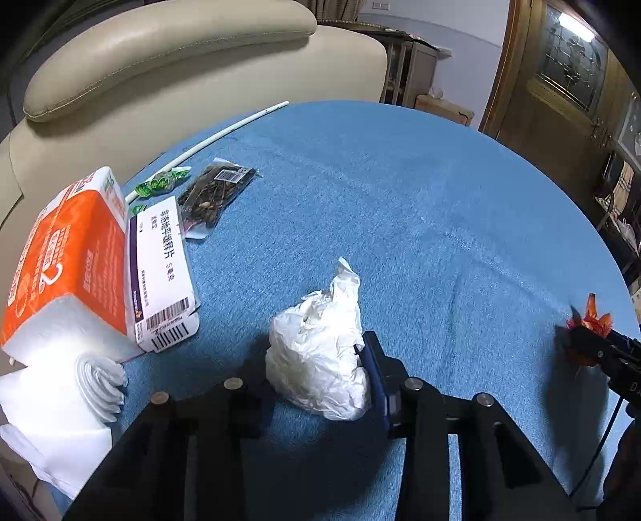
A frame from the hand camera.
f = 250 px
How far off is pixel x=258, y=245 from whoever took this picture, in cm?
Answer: 16.9 cm
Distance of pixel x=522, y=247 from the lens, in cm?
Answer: 18.6 cm
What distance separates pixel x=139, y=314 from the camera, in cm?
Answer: 11.8 cm
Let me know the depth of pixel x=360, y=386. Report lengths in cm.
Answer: 8.1 cm
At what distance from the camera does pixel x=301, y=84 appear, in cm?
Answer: 38.6 cm
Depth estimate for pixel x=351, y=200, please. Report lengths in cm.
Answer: 20.2 cm
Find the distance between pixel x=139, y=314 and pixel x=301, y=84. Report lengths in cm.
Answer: 49.2 cm
